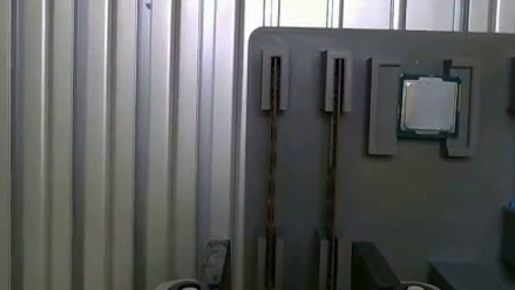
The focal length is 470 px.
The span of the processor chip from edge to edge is 1.3 inches.
